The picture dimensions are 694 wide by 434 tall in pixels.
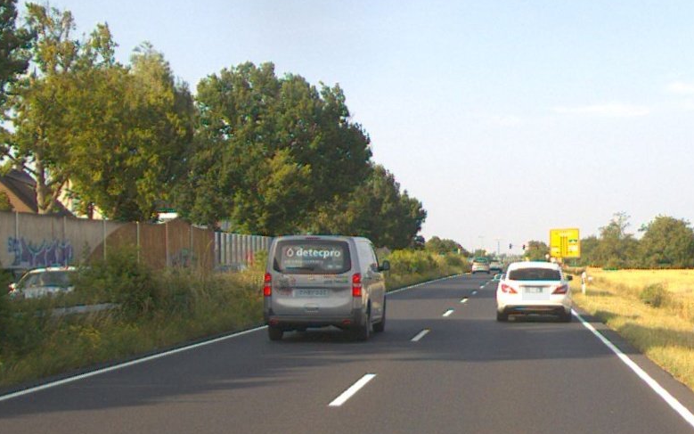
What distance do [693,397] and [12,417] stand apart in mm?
7079

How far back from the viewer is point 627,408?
570 inches

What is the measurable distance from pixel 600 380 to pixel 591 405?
3.51 m

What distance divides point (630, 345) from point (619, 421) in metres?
11.7

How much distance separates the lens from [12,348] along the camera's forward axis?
64.0 feet

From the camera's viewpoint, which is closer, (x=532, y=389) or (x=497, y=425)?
(x=497, y=425)

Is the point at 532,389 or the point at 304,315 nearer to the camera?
the point at 532,389

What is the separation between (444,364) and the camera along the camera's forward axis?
2074 cm

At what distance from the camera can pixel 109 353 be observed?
2211 centimetres

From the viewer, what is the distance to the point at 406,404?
15.1 meters

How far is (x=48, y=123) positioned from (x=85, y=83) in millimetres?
3180

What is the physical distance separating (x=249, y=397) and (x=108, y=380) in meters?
2.88

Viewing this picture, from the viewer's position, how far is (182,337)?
26703mm

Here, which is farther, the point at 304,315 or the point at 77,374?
the point at 304,315

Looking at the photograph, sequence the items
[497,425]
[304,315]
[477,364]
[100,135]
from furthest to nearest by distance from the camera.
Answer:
[100,135], [304,315], [477,364], [497,425]

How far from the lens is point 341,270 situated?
25.0m

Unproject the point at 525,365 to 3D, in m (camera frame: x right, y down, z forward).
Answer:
(2.52, 2.02, 20.31)

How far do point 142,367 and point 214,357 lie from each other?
87.6 inches

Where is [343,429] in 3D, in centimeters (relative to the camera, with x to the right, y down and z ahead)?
(-3, 180, 1281)

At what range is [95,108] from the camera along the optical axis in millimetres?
76296

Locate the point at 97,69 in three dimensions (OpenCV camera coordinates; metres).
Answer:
(-13.34, -7.57, 80.78)

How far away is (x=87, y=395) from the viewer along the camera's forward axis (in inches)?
641

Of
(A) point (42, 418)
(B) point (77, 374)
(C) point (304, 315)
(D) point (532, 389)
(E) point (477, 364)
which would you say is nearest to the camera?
(A) point (42, 418)
